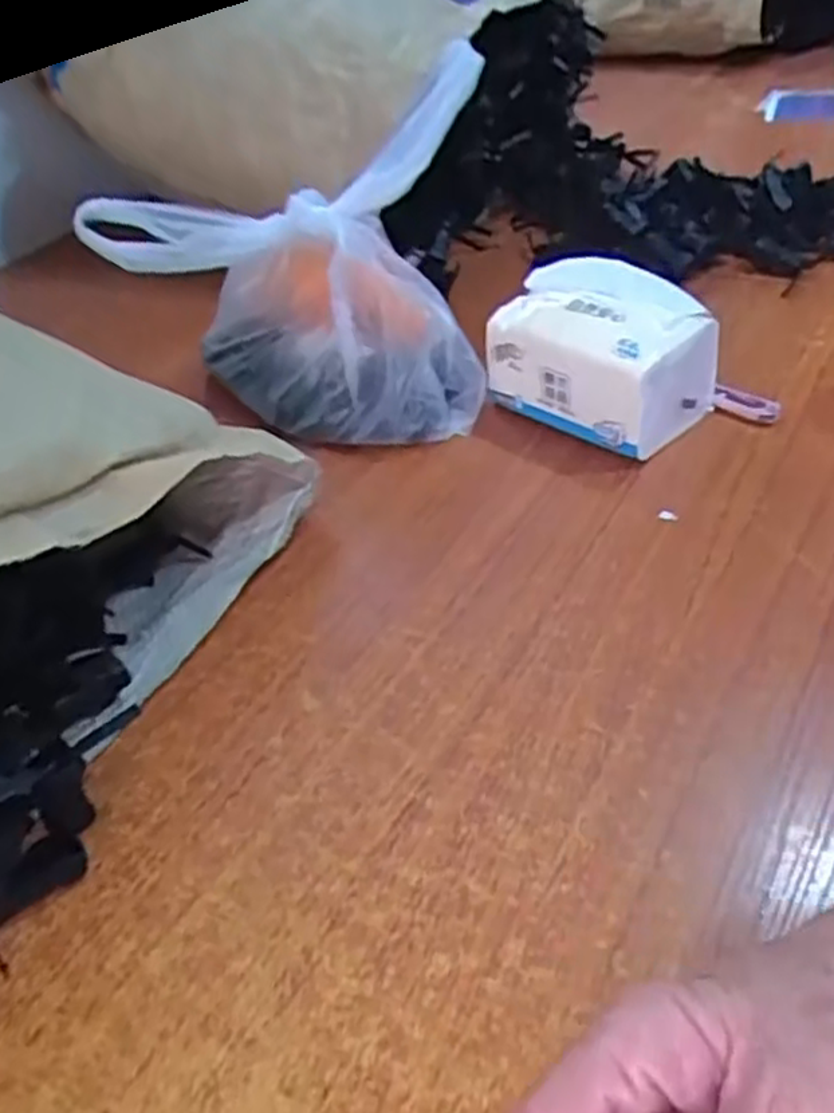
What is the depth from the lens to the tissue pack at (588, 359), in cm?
59.8
